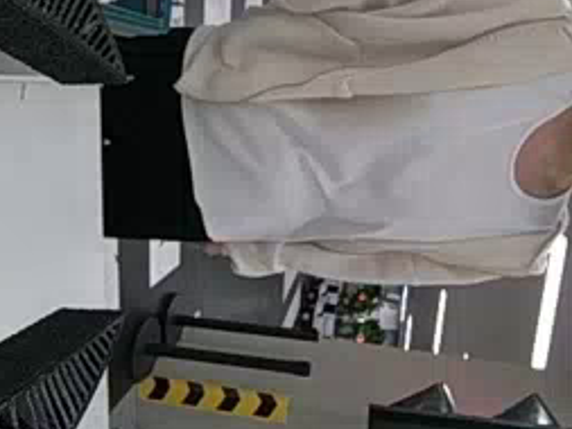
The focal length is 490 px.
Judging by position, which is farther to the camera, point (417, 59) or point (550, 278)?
point (550, 278)

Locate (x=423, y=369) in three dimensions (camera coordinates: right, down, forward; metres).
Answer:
(0.819, 0.918, 2.924)

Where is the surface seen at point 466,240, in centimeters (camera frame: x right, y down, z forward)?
(28.6, 4.1, 77.1)

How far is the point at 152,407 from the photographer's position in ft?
8.61

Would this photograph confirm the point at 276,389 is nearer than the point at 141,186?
No

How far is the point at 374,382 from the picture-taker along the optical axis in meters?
2.75

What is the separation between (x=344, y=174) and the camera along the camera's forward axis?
0.73m

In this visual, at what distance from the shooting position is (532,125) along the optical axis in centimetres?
68.8

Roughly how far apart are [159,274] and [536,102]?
92.83 inches

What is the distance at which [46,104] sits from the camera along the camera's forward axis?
0.52m

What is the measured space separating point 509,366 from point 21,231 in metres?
3.12

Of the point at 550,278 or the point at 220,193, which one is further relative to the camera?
the point at 550,278

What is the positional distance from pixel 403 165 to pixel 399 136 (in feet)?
0.14

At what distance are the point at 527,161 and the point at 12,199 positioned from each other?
66.6 cm

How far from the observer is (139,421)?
2632 mm

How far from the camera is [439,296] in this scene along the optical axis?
8.95m

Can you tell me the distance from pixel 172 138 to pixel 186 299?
8.278ft

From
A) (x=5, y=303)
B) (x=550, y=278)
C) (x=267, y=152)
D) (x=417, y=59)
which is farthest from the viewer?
(x=550, y=278)

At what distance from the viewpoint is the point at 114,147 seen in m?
0.83

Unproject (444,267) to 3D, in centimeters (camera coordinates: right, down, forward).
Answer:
(26.9, 9.0, 83.2)

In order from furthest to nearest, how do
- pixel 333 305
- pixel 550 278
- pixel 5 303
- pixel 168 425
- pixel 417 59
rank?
pixel 333 305 > pixel 550 278 > pixel 168 425 > pixel 417 59 > pixel 5 303

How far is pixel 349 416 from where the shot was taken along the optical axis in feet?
8.00

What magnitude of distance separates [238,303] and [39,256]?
414.2 centimetres
